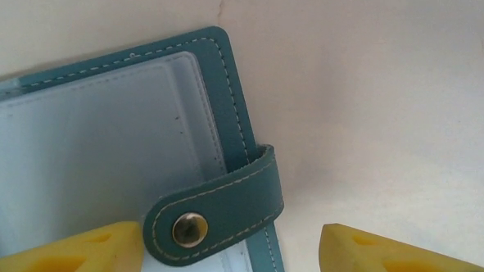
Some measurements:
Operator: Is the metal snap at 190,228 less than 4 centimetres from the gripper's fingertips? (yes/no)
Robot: Yes.
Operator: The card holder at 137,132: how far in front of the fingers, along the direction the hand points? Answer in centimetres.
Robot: 1.6 centimetres.
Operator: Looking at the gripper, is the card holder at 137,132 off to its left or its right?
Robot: Left.
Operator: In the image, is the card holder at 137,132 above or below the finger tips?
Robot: Above.
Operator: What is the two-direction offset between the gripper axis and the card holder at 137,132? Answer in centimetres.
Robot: 2.9 centimetres left; 2.7 centimetres up.
